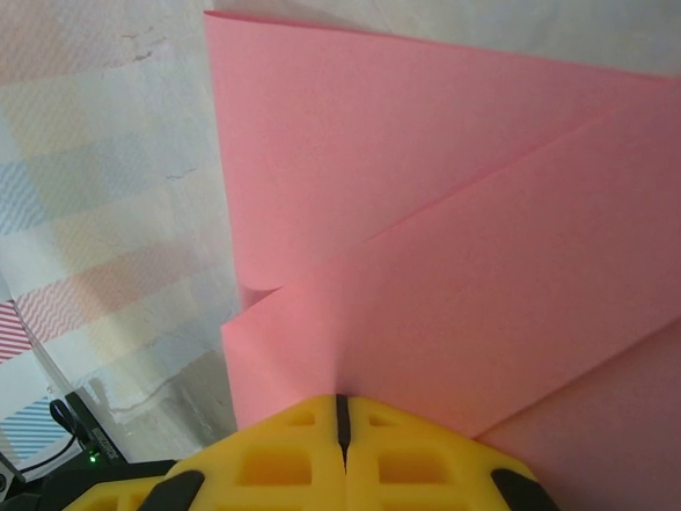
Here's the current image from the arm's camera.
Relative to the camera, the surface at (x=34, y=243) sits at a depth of twenty-nine centimetres.
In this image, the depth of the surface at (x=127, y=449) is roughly thirty-seven centimetres.
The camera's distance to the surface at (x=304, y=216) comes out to eight centimetres.
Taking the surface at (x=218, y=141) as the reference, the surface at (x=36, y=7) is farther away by four centimetres.
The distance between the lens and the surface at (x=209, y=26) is eight centimetres.
